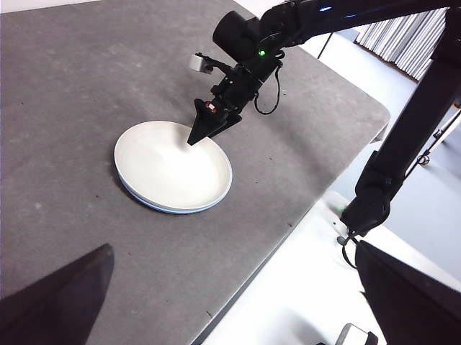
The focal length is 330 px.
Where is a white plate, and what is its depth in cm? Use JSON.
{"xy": [175, 176], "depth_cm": 57.4}
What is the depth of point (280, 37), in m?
0.493
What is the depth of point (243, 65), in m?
0.519
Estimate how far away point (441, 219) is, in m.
1.957
